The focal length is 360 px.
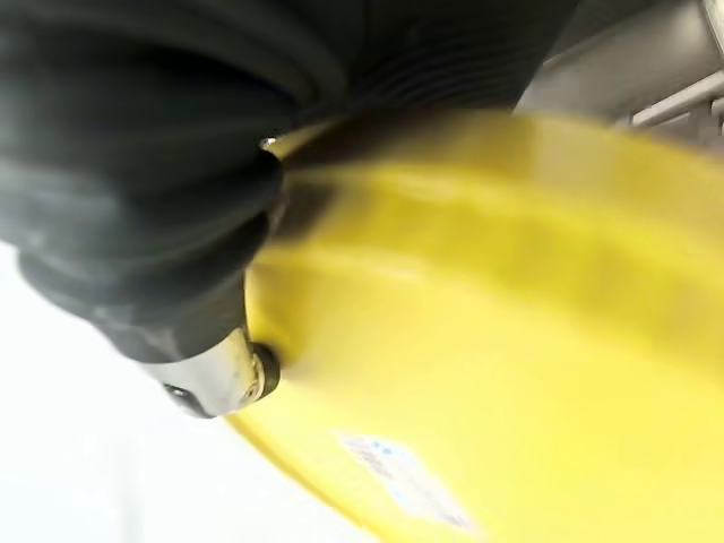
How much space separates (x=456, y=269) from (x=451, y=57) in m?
0.06

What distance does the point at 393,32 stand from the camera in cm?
7.6

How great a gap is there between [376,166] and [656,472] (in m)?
0.09

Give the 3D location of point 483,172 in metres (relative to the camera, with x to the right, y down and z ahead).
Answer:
(0.025, -0.021, 0.064)

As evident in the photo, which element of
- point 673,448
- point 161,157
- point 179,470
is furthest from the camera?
point 179,470

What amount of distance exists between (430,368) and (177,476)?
2.251ft

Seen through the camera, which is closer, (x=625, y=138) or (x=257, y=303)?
(x=625, y=138)

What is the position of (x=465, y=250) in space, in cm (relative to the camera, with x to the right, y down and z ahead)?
(2.1, -0.7, 6.1)

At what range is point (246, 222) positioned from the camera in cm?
6.6

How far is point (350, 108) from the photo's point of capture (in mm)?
84

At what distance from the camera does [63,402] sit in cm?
62.4

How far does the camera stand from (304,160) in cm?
8.0

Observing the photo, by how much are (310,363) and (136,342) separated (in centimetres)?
5.4

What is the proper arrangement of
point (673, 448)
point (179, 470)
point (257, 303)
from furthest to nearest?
point (179, 470), point (257, 303), point (673, 448)

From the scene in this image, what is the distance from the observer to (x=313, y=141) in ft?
0.27

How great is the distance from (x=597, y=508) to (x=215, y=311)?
12.3 cm

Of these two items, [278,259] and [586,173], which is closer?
[586,173]

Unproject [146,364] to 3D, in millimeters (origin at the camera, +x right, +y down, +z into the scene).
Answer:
(-46, 17, 83)

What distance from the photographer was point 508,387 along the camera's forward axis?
0.08 meters

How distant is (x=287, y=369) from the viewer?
12.7 cm

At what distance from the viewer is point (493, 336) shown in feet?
0.22

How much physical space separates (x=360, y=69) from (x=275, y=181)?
33 millimetres

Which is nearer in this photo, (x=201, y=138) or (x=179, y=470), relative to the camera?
(x=201, y=138)
